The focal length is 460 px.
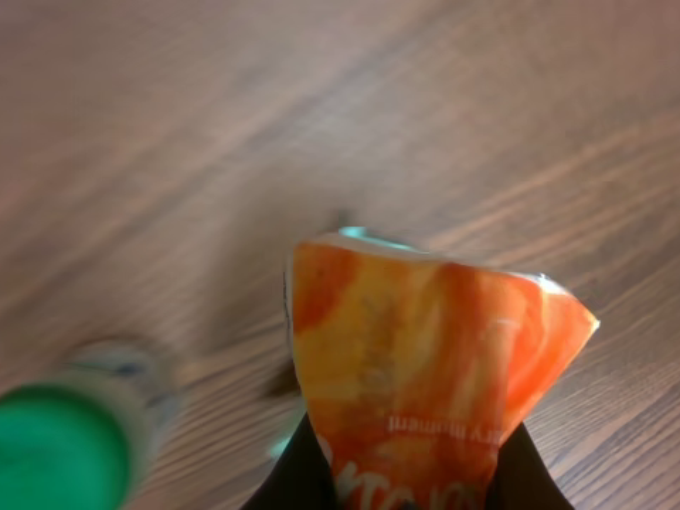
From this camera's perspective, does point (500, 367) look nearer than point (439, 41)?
Yes

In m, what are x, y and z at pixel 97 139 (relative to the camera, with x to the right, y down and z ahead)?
(-0.123, -0.059, 0.246)

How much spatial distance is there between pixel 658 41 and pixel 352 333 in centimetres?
29.1

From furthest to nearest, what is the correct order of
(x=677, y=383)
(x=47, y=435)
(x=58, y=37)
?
(x=677, y=383) > (x=58, y=37) > (x=47, y=435)

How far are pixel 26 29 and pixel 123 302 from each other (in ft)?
0.466

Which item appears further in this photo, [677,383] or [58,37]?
[677,383]

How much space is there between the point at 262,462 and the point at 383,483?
230 millimetres

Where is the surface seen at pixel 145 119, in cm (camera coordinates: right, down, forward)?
(-9.9, -6.9, 24.6)

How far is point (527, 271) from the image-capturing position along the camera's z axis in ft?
0.858

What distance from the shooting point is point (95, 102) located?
0.244 meters

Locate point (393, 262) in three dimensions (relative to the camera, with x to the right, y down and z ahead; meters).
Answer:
(0.009, 0.001, 0.073)

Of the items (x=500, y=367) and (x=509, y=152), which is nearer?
(x=500, y=367)

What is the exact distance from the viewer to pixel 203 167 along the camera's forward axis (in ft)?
0.819

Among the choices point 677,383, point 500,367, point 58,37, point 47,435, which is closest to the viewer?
point 500,367

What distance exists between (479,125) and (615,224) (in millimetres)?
103

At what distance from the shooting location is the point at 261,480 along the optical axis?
0.889ft

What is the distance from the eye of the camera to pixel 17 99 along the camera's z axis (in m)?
0.243

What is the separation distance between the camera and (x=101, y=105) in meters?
0.245

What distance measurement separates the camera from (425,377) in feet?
0.215

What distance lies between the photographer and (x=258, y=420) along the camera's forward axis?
266 mm

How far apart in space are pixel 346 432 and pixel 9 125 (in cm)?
25.9

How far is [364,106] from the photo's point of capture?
24.9 centimetres
